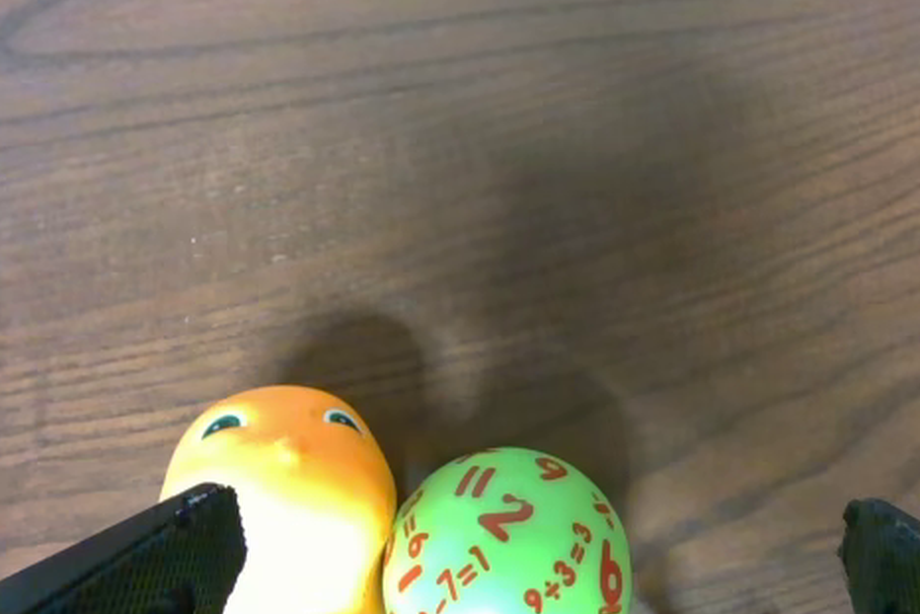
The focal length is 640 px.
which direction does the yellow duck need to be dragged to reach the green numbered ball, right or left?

right

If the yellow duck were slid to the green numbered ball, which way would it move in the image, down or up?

down

